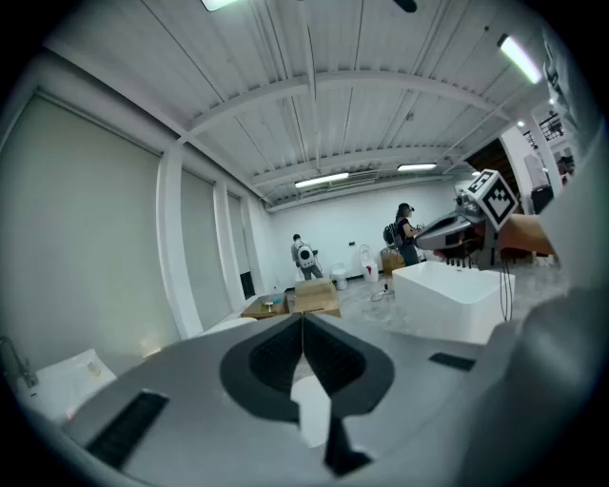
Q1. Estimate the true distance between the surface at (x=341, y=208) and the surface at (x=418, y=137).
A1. 2.60 m

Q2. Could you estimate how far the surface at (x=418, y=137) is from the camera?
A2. 2.04 m

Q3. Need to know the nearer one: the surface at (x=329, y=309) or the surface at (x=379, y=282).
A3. the surface at (x=329, y=309)

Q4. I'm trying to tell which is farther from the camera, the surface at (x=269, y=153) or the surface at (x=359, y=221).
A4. the surface at (x=359, y=221)

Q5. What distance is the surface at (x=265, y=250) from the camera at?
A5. 3.33 m

